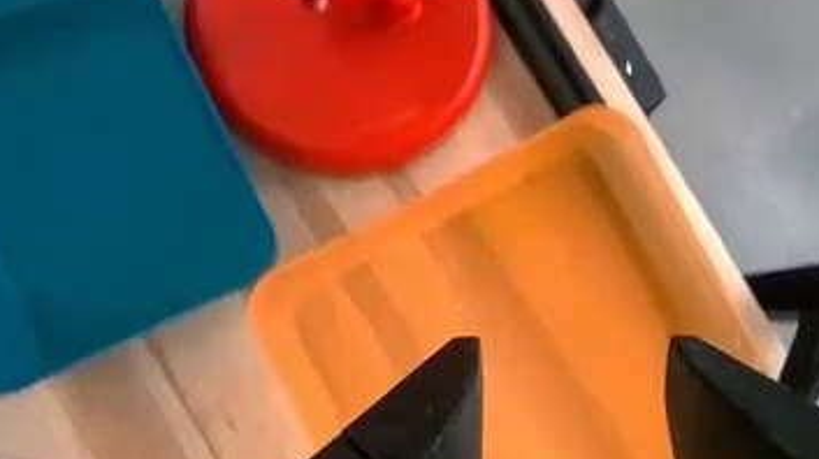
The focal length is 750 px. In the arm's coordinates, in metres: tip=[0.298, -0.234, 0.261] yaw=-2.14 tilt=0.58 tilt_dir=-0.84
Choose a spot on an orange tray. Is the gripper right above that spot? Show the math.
Orange tray: at (541, 260)
Going straight down, the gripper lands at: (443, 380)
Gap right in the image ≈ 0.049 m
Gap up in the image ≈ 0.060 m
Image right, in the arm's axes = (cos(yaw), sin(yaw)) = (cos(-2.14), sin(-2.14)) = (-0.539, -0.842)
Image up, in the arm's axes = (-sin(yaw), cos(yaw)) = (0.842, -0.539)
Move = gap right · image right + gap up · image up = 0.049 · (-0.539, -0.842) + 0.060 · (0.842, -0.539) = (0.024, -0.074) m
Target = tip + move = (0.298, -0.234) + (0.024, -0.074) = (0.322, -0.308) m
Distance to move = √(0.024² + (-0.074)²) = 0.078 m
Lined up (within 0.02 m)? 0.078 ≥ 0.02, so no
